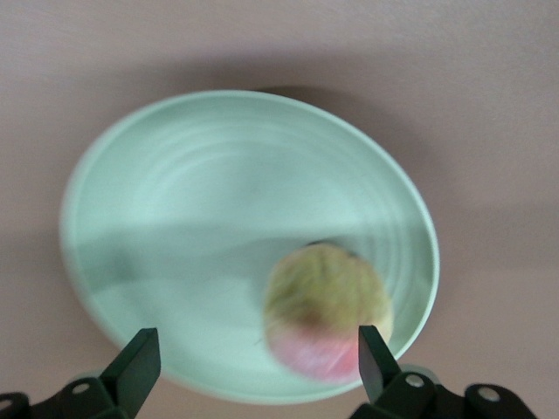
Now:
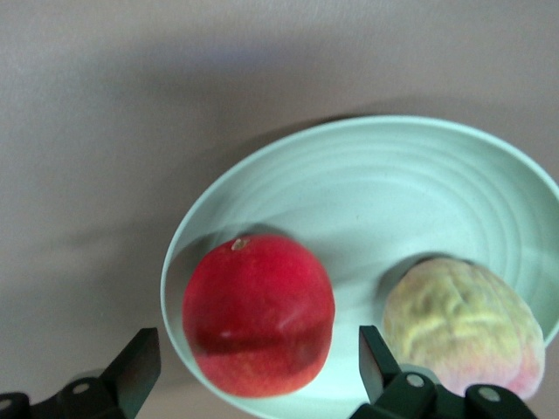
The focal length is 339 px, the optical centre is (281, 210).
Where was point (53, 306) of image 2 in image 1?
out of view
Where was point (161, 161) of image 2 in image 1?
[84, 107]
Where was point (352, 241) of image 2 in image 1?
[247, 214]
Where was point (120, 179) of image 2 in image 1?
[48, 117]
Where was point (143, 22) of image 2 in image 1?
out of view
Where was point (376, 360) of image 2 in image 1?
on the gripper
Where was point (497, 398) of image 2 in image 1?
on the gripper
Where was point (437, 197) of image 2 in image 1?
[325, 187]
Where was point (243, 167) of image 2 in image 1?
[147, 123]
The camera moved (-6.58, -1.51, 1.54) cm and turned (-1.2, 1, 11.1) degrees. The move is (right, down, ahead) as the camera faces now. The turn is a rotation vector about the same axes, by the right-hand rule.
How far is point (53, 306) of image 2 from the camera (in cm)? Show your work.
Same point in image 1: out of view, so can't triangulate
Depth ≈ 22.7 cm
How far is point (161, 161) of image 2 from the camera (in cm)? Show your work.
Same point in image 1: (84, 107)
Lens distortion: small
Corrected for the turn = (84, 107) rotated by (1.2, -1, -11.1) degrees = (58, 139)
Disparity in x = 58 - 161 = -103 px
Pixels from centre = 58 - 281 = -223 px
Depth = (focal length · move right - pixels from centre · move ahead) / disparity = (339 · (-6.58) - (-223) · 1.54) / (-103) = (-2230.62 - (-343.42)) / (-103) = -1887.2 / (-103) = 18.3 cm
